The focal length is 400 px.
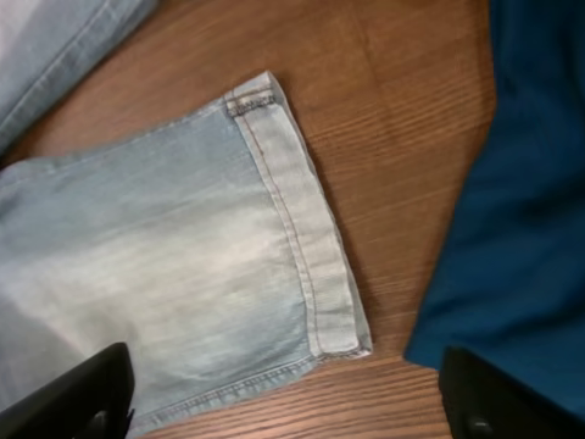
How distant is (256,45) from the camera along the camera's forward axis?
0.869 ft

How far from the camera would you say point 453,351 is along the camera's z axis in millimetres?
90

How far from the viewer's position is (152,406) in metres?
0.317

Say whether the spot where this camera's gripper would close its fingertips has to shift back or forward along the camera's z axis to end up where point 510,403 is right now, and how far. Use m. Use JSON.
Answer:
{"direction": "back", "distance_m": 0.028}

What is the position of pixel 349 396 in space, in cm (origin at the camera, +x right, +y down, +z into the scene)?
(3.9, 12.1, 26.8)

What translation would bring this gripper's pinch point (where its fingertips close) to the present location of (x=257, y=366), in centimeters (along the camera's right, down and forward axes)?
(-2.5, 7.2, 19.1)

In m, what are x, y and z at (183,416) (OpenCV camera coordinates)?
(-0.085, 0.154, 0.310)

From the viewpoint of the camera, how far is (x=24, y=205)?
340mm

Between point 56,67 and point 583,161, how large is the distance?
373 mm

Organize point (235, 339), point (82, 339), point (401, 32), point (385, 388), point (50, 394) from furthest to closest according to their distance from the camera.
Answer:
1. point (82, 339)
2. point (235, 339)
3. point (385, 388)
4. point (401, 32)
5. point (50, 394)

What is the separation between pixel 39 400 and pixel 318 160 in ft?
0.706

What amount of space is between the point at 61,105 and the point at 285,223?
0.693 ft

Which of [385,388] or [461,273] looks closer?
[461,273]

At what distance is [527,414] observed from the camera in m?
0.063

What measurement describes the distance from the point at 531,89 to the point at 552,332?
134mm

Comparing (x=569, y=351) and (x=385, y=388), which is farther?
(x=385, y=388)

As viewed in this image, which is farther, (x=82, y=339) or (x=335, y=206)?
(x=82, y=339)

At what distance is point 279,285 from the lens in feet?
0.902

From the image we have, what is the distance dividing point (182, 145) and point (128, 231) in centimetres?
8.2

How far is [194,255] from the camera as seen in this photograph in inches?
11.55

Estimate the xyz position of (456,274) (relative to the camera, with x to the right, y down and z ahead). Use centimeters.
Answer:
(9.7, 3.3, 23.3)

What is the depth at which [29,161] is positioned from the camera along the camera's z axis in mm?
334

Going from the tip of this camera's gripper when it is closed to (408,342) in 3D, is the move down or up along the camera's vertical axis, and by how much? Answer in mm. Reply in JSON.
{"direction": "down", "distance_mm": 43}

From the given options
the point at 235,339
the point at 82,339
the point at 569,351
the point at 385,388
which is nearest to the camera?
the point at 569,351

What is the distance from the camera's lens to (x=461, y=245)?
232mm

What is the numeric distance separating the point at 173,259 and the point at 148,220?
36 mm

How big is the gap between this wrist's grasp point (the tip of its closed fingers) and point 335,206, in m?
0.172
